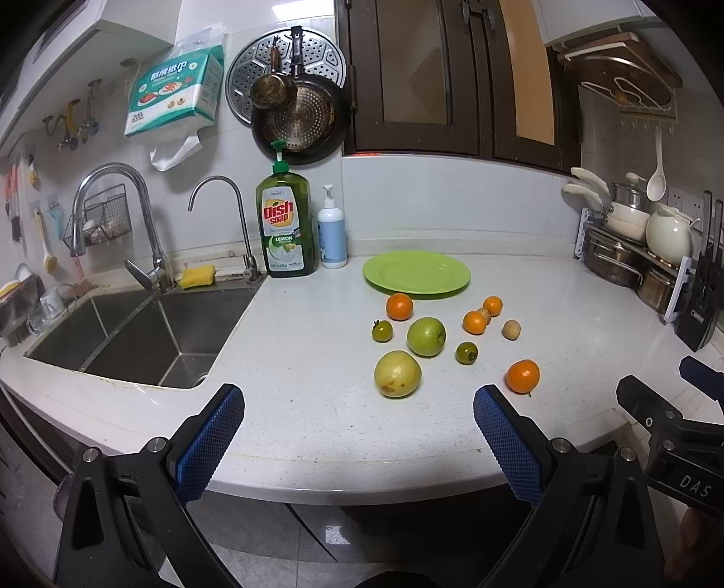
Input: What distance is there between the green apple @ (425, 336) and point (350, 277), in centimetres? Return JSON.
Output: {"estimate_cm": 28.6}
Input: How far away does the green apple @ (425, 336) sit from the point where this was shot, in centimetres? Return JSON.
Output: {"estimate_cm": 32.7}
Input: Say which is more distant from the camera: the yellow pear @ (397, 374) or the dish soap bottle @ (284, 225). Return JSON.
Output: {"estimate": "dish soap bottle"}
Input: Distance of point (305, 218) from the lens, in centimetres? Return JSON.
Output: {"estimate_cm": 53.8}
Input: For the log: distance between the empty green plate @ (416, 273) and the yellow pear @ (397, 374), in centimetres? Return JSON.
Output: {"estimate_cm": 33.5}
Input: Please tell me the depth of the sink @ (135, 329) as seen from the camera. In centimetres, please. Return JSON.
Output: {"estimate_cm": 51.0}
